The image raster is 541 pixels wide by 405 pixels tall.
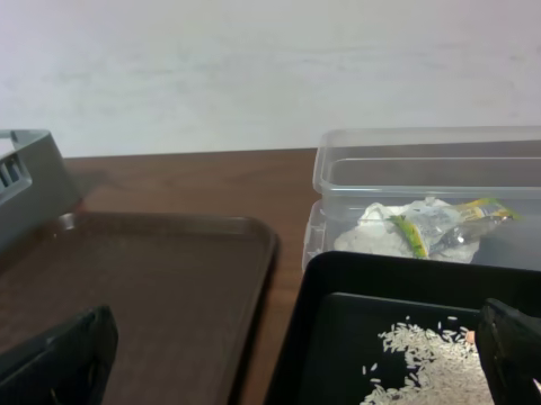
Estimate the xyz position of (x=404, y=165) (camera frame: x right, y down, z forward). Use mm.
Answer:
(143, -39, 385)

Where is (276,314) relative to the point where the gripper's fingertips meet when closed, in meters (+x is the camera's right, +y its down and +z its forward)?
(0.001, 0.061, 0.217)

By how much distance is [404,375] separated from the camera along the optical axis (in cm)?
25.0

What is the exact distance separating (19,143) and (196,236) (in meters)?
0.287

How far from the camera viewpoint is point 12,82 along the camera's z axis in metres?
0.613

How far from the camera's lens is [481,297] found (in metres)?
0.284

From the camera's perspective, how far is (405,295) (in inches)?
12.03

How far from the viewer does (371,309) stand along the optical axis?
0.304 meters

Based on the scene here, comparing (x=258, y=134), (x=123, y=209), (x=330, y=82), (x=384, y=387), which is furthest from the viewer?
(x=258, y=134)

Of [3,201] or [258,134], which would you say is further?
[258,134]

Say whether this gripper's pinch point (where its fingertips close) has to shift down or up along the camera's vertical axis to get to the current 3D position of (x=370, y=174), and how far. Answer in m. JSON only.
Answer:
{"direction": "up", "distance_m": 0.065}

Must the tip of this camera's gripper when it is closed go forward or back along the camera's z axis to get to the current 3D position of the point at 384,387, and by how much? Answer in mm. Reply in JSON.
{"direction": "forward", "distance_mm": 150}

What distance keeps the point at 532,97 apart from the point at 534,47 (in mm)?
71

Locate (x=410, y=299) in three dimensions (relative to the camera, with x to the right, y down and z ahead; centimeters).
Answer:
(12.0, 8.3, 30.6)

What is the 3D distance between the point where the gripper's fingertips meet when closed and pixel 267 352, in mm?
203

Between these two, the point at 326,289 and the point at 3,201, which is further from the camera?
the point at 3,201

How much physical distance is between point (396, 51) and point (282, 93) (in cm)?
17.7

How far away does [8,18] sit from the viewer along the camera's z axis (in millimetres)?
565

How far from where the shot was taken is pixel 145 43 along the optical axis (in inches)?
21.88

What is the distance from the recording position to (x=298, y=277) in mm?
349

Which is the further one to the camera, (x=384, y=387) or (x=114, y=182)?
(x=114, y=182)

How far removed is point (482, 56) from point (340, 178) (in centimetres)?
30.5

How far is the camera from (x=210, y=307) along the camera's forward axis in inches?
12.81

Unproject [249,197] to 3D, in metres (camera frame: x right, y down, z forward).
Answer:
(-0.027, -0.007, 0.489)

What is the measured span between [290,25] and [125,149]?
350 millimetres

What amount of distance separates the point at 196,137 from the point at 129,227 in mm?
228

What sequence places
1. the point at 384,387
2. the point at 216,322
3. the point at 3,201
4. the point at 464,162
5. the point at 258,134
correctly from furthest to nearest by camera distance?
the point at 258,134
the point at 3,201
the point at 464,162
the point at 216,322
the point at 384,387
